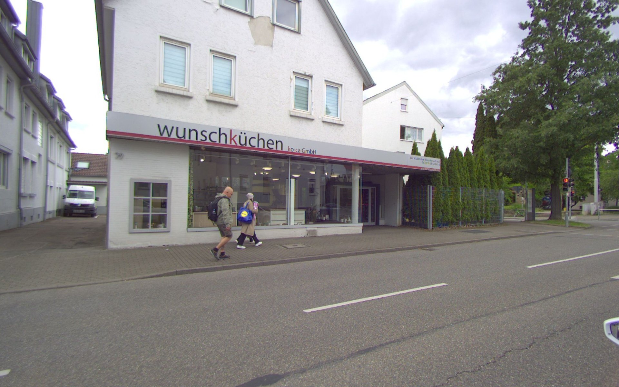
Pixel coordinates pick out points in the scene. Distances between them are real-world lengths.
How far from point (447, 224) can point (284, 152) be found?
33.8 feet

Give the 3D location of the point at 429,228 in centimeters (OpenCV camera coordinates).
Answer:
(566, 152, 1526)

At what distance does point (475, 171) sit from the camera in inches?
742

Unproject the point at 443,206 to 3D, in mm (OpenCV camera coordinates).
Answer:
(6821, 533, 16486)

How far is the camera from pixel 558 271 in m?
6.82

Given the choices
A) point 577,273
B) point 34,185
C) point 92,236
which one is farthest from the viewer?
point 34,185

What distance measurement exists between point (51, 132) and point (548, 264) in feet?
97.4

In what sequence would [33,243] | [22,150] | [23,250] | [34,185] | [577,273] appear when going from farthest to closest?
[34,185], [22,150], [33,243], [23,250], [577,273]

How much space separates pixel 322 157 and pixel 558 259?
25.9 feet

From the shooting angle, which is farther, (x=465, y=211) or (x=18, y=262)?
(x=465, y=211)

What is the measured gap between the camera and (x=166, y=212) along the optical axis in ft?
31.1

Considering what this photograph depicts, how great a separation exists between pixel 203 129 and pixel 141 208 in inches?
124

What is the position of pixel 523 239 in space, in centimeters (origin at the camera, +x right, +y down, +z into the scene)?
(828, 166, 1243)

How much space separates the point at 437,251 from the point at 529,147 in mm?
18607

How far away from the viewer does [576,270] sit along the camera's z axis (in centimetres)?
691

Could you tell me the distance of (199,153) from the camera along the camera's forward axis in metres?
11.3

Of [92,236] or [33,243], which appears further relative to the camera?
[92,236]

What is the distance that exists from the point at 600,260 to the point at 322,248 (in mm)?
7135

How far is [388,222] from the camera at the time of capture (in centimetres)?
1804

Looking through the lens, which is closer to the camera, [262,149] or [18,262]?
[18,262]

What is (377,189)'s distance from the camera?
18231 millimetres

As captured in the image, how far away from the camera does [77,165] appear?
3203cm

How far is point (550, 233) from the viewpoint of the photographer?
15.0 metres
